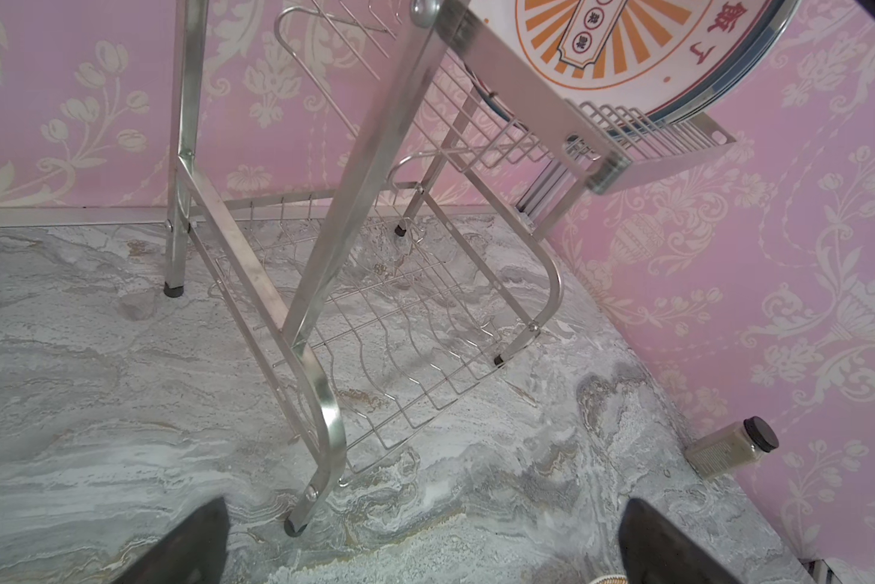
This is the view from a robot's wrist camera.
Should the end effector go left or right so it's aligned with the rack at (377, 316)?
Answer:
Left
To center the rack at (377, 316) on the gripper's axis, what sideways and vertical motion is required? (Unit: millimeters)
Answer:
50 mm left and 155 mm down
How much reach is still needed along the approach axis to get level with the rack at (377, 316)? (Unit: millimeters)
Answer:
360 mm
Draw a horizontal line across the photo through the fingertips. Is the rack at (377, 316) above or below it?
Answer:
Above
